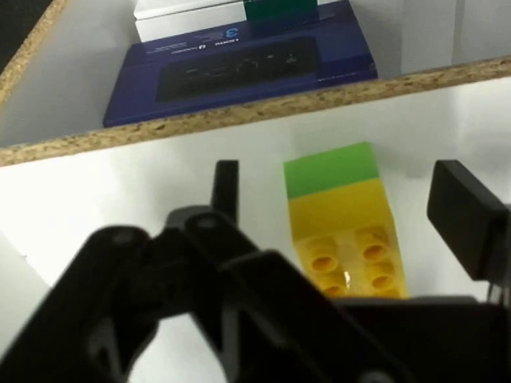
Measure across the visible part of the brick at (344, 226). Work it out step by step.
Physical size ≈ 3.1 cm
Opposite edges: (291, 237), (393, 217)
Size in the image = √((393 − 291)² + (237 − 217)²) = 104 px
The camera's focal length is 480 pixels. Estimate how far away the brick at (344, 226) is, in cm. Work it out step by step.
Depth = focal length × physical size / size in the image = 480 × 3.1 / 104 = 14.3 cm
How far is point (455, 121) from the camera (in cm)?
16.2
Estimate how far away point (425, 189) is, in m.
0.180
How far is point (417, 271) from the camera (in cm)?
20.9
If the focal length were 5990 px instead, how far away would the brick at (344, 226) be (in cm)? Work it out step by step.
Depth = focal length × physical size / size in the image = 5990 × 3.1 / 104 = 178.5 cm
